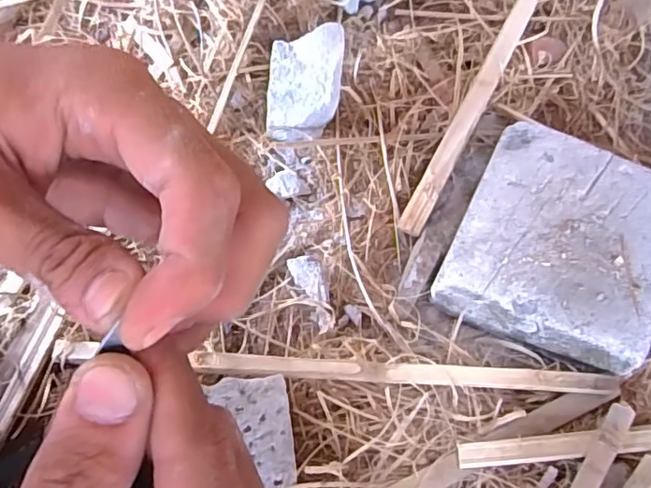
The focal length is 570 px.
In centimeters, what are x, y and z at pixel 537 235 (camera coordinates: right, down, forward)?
(19.7, -0.8, 52.3)

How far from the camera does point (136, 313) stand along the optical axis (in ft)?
0.436

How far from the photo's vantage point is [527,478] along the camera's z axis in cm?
48.8

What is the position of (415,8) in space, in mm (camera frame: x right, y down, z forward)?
(114, -291, 726)

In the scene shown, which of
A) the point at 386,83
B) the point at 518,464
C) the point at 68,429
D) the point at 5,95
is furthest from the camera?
the point at 386,83

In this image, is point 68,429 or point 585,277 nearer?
point 68,429

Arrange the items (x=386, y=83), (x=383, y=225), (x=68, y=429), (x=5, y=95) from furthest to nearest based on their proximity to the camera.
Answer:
(x=386, y=83), (x=383, y=225), (x=5, y=95), (x=68, y=429)

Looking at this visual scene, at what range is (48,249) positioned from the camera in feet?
0.484

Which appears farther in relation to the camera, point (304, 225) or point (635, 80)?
point (635, 80)

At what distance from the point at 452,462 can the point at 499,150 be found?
0.303 meters

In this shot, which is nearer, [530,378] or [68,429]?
[68,429]

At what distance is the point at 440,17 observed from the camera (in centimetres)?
71.3

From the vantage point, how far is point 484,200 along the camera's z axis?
54.1 centimetres

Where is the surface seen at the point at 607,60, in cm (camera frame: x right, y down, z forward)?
(34.0, -22.0, 68.7)

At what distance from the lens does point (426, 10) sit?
71.9 centimetres

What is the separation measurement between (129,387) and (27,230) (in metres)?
0.049

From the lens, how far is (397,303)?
0.549 meters

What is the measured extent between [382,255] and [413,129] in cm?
15.2

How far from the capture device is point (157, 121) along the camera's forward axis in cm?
14.7

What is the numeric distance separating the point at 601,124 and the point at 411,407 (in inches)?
16.59

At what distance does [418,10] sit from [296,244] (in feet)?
1.124

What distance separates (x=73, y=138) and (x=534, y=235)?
17.75 inches

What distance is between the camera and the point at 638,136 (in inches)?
26.53
